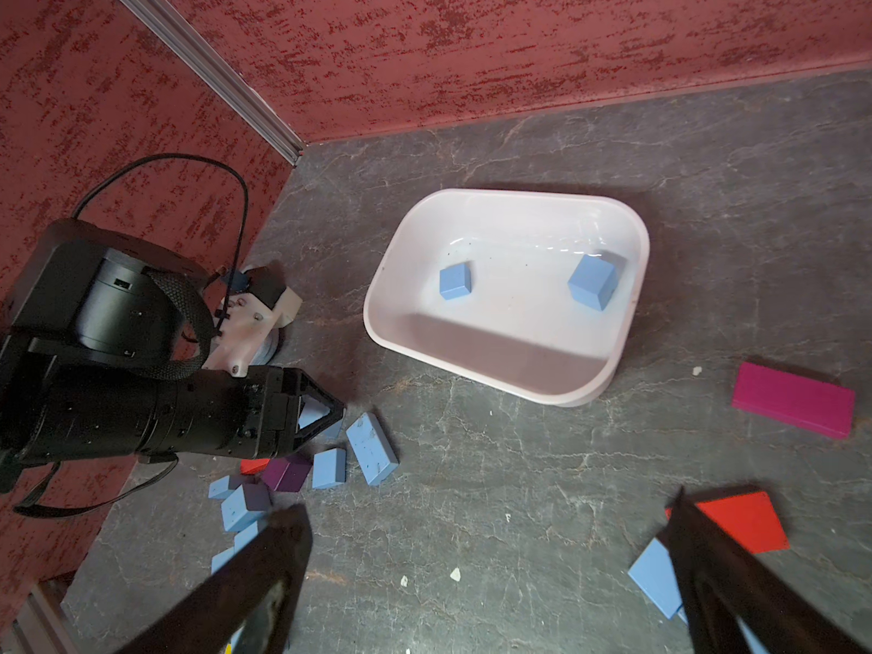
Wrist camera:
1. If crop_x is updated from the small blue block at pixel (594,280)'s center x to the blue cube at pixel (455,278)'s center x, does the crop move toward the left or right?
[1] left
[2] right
[1] left
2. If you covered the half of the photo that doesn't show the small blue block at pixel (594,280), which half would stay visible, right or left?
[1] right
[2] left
[1] right
